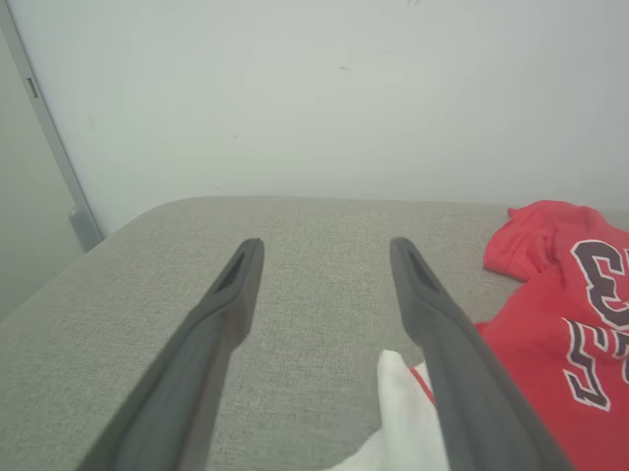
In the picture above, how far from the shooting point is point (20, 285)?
2.179ft

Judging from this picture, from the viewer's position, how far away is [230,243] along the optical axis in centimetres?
37.0

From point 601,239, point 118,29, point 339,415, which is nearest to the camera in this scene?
point 339,415

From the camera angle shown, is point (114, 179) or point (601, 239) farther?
point (114, 179)

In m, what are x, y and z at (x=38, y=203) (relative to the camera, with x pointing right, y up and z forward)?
(-0.574, 0.067, 0.691)

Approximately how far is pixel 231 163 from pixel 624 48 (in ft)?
2.287

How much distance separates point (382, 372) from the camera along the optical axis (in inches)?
8.25

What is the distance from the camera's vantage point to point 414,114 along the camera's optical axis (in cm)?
54.0

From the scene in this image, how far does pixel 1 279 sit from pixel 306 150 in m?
0.627

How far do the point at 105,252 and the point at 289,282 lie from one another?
9.48 inches

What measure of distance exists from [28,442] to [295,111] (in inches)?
21.24

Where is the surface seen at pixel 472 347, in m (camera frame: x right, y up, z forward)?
(0.032, -0.023, 0.064)

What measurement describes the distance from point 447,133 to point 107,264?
537 mm

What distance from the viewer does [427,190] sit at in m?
0.604

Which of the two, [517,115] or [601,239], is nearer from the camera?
[601,239]

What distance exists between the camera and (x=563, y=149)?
51.4 centimetres

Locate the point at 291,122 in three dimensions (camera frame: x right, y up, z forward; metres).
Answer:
(-0.042, 0.211, 0.595)

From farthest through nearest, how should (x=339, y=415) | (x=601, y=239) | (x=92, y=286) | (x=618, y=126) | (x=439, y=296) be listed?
(x=618, y=126)
(x=92, y=286)
(x=601, y=239)
(x=339, y=415)
(x=439, y=296)

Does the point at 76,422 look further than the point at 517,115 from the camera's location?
No

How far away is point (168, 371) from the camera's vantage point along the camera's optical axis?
6.5cm

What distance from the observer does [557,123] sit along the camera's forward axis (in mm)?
496

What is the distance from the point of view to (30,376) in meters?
0.247
